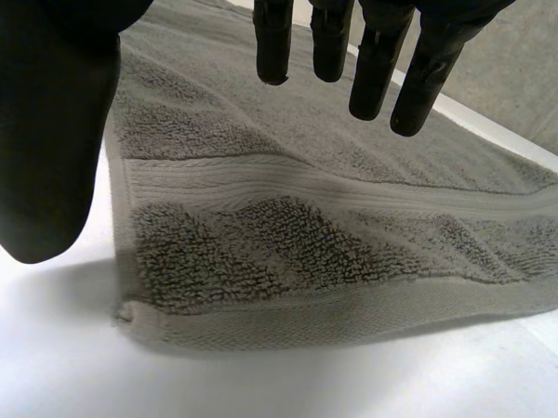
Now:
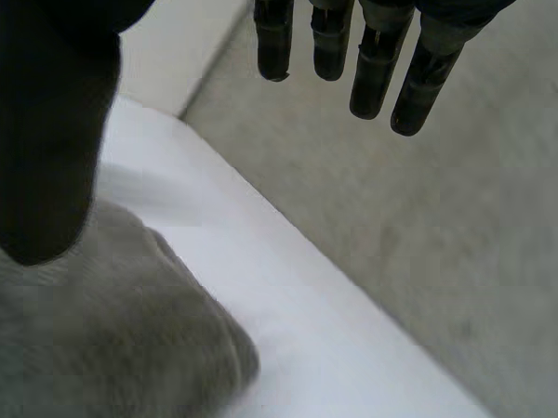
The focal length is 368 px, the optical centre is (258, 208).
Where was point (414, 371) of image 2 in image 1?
out of view
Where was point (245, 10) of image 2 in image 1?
out of view
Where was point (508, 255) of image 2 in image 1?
out of view
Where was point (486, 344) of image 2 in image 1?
out of view
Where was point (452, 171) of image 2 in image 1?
out of view
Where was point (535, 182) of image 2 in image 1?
out of view
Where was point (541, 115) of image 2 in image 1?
out of view
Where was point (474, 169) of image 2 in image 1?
out of view
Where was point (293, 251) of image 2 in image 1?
[472, 123]
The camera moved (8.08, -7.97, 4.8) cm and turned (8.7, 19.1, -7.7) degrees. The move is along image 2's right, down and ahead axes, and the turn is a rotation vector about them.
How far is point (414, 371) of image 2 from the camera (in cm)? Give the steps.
Match in image 1: out of view, so can't triangulate
Depth by eye ≈ 51.5 cm
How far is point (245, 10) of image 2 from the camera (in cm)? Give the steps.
Match in image 1: out of view, so can't triangulate
Depth by eye ≈ 87.7 cm
